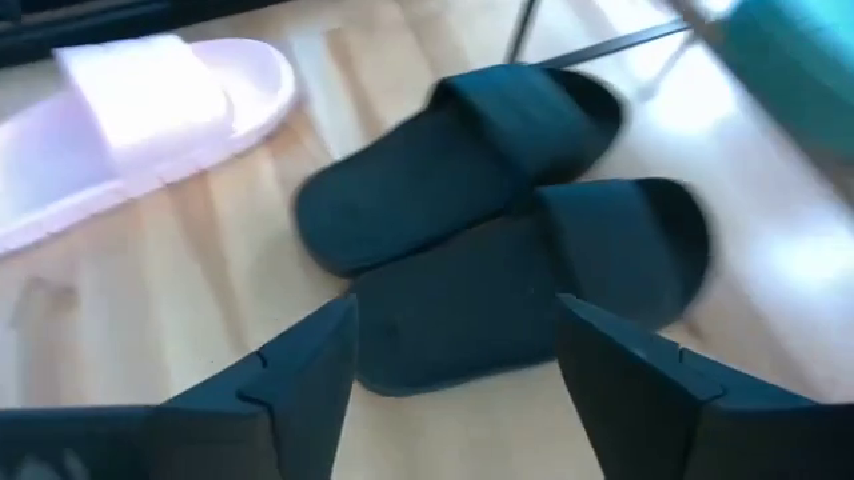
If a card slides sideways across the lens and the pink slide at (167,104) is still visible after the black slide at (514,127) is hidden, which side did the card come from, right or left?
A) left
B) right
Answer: B
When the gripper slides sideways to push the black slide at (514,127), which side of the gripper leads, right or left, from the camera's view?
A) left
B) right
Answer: B
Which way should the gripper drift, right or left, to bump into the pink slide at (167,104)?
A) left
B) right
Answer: A
